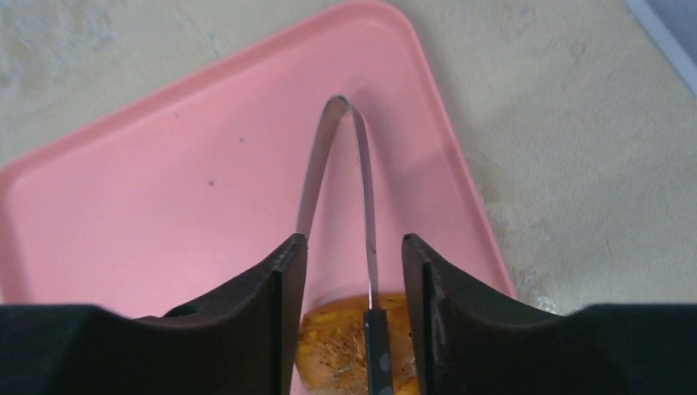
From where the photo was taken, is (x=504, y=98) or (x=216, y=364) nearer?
(x=216, y=364)

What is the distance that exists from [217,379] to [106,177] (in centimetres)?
23.0

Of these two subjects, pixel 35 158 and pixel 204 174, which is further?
pixel 35 158

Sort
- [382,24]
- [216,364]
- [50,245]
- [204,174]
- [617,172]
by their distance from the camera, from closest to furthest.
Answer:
1. [216,364]
2. [617,172]
3. [382,24]
4. [204,174]
5. [50,245]

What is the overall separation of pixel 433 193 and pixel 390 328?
73mm

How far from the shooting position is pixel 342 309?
196mm

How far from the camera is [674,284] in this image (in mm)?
171

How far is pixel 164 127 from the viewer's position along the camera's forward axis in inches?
9.28

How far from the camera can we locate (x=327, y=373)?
18.2 cm

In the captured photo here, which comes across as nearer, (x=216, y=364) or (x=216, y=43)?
(x=216, y=364)

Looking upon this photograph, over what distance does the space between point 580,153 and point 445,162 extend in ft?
0.222

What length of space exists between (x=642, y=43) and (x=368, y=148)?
147 mm

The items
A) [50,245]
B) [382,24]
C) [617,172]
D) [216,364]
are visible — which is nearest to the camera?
[216,364]

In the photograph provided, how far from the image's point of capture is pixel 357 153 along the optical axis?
20.6 centimetres

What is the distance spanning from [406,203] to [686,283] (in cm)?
13.8

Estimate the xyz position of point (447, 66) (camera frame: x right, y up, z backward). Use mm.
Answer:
(54, 71, -200)

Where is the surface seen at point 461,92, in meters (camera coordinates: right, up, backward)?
(0.061, 0.056, -0.198)

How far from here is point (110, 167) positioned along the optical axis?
0.799ft

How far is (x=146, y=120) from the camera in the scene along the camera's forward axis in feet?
0.784

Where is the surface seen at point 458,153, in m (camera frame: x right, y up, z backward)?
(0.056, 0.022, -0.186)

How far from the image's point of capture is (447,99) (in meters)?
0.199

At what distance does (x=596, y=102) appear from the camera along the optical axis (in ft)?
0.600

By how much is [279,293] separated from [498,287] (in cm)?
12.6
